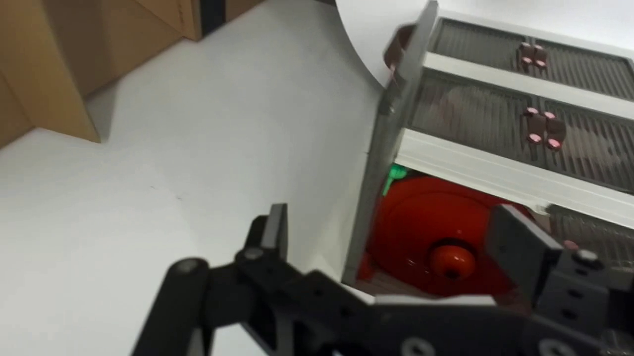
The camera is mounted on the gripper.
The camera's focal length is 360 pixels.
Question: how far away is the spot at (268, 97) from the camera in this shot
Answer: Roughly 42.1 in.

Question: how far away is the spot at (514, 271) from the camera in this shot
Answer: Roughly 5.5 in.

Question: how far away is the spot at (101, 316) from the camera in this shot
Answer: Roughly 22.6 in.

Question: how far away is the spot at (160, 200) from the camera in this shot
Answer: Roughly 29.6 in.

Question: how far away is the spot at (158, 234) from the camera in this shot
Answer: Roughly 27.2 in.

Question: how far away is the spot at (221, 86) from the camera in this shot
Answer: Roughly 42.6 in.

